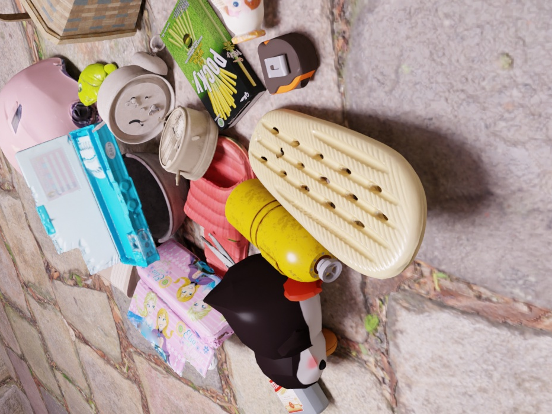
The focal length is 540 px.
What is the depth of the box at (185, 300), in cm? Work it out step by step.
Edge pixels: (159, 257), (233, 332)
Actual size across the line of sight: about 16.0 cm
Size in pixels = sqrt((233 - 159)^2 + (332 - 257)^2) = 105 px
Distance from the camera = focal length * actual size / size in pixels = 540 * 16.0 / 105 = 82.3 cm
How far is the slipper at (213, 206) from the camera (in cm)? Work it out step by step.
Edge pixels: (228, 137), (218, 274)
Actual size across the line of sight: about 19.2 cm
Size in pixels = sqrt((228 - 218)^2 + (274 - 137)^2) = 137 px
Distance from the camera = focal length * actual size / size in pixels = 540 * 19.2 / 137 = 75.7 cm
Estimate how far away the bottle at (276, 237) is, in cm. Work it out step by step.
Edge pixels: (234, 187), (329, 283)
Actual size across the line of sight: about 15.3 cm
Size in pixels = sqrt((329 - 234)^2 + (283 - 187)^2) = 135 px
Distance from the camera = focal length * actual size / size in pixels = 540 * 15.3 / 135 = 61.2 cm
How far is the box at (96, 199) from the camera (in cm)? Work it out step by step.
Edge pixels: (89, 125), (145, 267)
Actual size across the line of sight: about 23.8 cm
Size in pixels = sqrt((145 - 89)^2 + (267 - 125)^2) = 153 px
Distance from the camera = focal length * actual size / size in pixels = 540 * 23.8 / 153 = 84.0 cm
